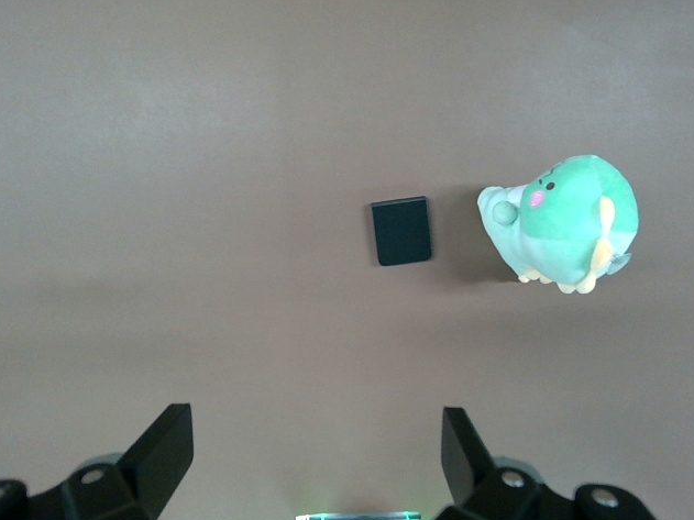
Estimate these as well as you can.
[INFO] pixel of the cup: not visible
